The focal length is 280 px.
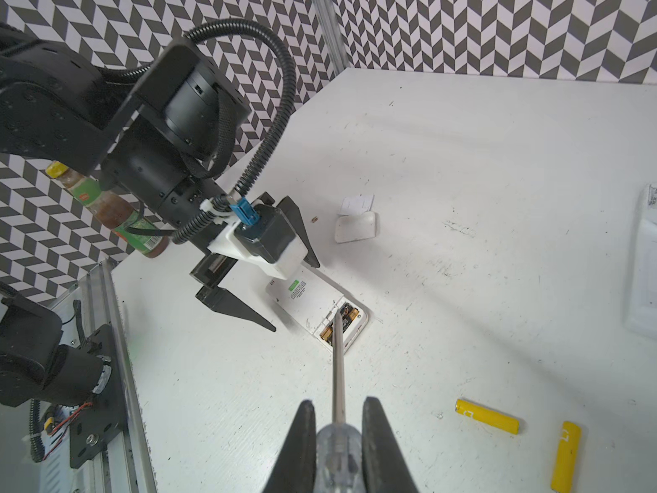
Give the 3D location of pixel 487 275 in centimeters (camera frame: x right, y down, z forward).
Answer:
(15.8, 2.7, 28.1)

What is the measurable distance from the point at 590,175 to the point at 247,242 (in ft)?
1.19

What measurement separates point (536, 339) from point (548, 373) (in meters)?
0.03

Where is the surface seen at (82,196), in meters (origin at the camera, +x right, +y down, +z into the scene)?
(-0.391, -0.073, 0.447)

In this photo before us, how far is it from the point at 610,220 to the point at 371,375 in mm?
267

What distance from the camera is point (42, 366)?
1.029 feet

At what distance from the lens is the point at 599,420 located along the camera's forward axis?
19.1cm

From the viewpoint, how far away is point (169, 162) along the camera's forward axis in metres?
0.24

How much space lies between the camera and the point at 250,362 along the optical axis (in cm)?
31.7

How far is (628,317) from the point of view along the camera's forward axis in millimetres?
219

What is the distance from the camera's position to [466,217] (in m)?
0.33

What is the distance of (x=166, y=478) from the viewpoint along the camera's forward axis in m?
0.28

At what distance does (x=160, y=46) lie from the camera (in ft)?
1.77

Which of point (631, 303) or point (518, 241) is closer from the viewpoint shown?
point (631, 303)

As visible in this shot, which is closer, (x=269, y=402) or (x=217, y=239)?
(x=217, y=239)

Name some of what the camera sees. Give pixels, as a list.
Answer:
- screwdriver (337, 368)

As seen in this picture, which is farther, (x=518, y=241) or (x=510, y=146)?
(x=510, y=146)

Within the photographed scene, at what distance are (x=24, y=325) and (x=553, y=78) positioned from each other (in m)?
0.76
